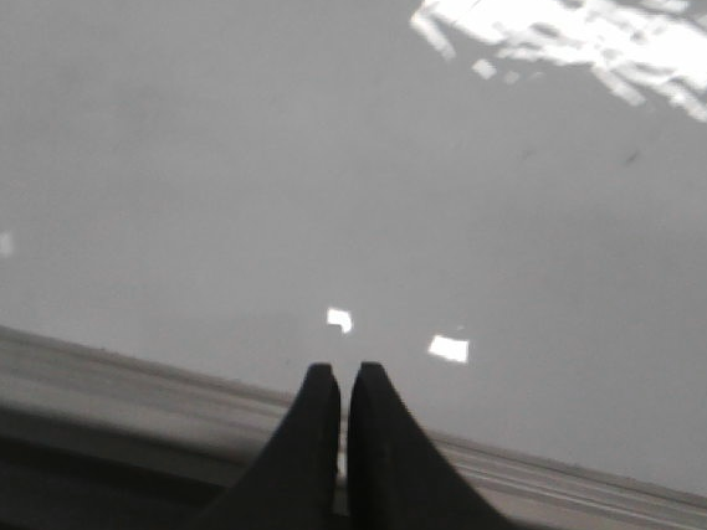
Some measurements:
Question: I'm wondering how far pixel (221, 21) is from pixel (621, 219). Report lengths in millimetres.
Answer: 129

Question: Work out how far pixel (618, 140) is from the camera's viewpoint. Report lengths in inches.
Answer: 7.1

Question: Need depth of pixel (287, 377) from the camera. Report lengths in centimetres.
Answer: 17.2

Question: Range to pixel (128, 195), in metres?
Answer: 0.168

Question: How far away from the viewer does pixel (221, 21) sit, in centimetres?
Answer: 17.2

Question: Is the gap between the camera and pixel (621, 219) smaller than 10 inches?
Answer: yes

